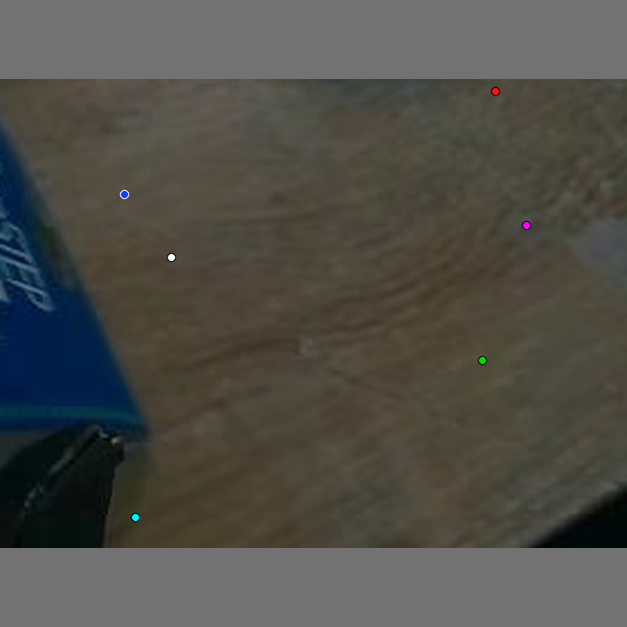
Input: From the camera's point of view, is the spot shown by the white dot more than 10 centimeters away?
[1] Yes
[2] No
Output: [1]
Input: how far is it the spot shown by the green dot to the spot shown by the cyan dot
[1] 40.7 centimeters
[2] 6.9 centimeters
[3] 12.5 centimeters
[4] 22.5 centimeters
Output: [2]
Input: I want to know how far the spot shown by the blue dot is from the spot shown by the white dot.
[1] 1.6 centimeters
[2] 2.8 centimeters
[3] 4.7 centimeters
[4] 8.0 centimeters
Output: [1]
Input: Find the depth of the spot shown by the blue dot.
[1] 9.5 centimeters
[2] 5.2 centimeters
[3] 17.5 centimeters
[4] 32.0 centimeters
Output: [3]
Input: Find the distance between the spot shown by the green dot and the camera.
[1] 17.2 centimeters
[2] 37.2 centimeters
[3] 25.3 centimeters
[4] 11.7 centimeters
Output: [1]
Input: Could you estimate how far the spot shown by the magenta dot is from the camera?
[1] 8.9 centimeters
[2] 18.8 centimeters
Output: [2]
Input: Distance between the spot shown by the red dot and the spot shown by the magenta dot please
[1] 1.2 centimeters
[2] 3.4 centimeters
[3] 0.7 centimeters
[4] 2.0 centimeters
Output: [2]
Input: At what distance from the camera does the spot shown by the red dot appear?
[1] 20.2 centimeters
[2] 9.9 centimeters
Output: [1]
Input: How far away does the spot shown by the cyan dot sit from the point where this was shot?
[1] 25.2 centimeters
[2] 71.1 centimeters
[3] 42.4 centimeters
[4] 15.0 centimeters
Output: [4]
